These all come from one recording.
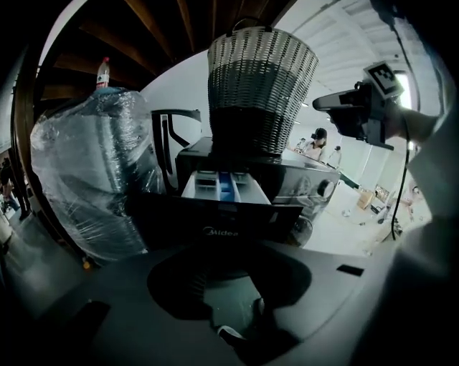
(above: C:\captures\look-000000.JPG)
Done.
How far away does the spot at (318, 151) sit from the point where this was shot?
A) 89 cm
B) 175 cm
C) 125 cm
C
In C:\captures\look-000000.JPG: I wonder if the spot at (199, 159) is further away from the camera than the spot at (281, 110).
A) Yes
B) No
B
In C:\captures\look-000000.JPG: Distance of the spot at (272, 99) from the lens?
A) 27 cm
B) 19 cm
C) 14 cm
A
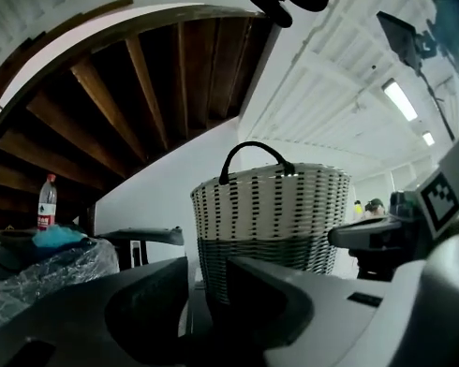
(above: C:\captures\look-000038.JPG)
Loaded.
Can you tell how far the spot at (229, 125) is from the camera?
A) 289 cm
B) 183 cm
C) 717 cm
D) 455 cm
B
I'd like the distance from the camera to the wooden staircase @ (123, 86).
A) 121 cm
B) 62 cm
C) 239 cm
B
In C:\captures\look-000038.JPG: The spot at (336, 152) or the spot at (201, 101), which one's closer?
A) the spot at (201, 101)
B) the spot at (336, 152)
A
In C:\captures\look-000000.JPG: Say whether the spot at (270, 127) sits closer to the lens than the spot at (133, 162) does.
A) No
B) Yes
B
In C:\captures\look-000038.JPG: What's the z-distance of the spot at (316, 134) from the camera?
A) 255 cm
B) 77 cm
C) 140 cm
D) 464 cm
A
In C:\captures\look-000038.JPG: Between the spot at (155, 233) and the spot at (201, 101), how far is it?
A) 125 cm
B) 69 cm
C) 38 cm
A
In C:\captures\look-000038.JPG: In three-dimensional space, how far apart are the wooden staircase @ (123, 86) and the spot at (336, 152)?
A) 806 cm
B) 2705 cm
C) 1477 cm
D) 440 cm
D
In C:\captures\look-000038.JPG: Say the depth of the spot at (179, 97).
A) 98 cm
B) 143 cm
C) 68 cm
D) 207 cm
A
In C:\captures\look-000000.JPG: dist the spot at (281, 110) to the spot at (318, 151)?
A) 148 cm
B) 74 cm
A
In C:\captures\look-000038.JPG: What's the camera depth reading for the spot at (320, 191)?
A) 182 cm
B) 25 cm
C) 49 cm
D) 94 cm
B
